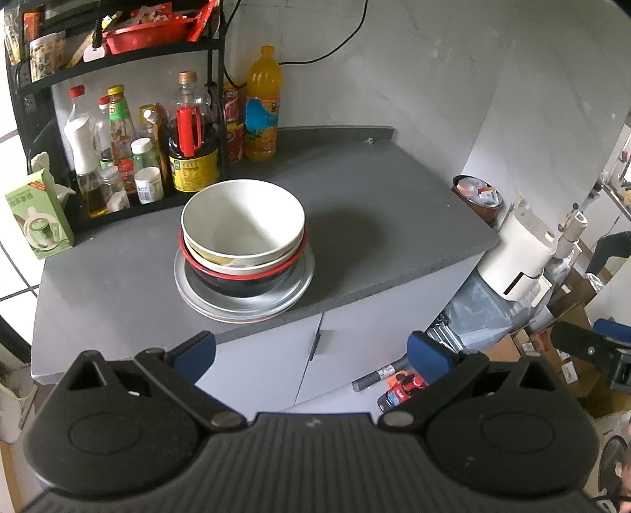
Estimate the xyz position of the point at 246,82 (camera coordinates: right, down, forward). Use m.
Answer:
(-0.150, -0.405, 0.566)

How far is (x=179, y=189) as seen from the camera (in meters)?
0.53

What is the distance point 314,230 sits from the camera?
0.55 meters

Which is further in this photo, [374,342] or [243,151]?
[374,342]

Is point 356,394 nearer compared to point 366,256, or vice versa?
point 366,256

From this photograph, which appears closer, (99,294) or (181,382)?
(181,382)

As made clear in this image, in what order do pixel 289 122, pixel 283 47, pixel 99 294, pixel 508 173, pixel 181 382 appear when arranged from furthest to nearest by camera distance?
pixel 508 173, pixel 289 122, pixel 283 47, pixel 99 294, pixel 181 382

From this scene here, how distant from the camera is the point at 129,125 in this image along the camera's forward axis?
432 mm

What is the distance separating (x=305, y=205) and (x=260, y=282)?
0.946ft

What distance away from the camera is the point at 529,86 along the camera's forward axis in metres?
0.78

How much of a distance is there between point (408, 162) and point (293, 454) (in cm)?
88.3

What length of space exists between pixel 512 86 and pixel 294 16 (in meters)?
0.95

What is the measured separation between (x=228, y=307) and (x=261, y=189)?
0.17 metres

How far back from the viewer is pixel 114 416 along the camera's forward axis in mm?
51

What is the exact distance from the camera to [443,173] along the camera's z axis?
1210 mm

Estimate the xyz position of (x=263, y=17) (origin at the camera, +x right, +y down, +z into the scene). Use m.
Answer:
(-0.112, -0.551, 0.490)

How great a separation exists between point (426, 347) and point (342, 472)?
0.08 m

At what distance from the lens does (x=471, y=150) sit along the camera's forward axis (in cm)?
116.8

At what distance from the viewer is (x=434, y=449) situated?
4.7 centimetres

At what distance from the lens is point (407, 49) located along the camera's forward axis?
68.3 cm

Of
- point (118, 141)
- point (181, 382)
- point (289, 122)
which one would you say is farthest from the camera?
point (289, 122)

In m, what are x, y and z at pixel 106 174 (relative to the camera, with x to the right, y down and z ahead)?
(-0.380, -0.162, 0.428)

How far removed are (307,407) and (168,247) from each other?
2.677 ft
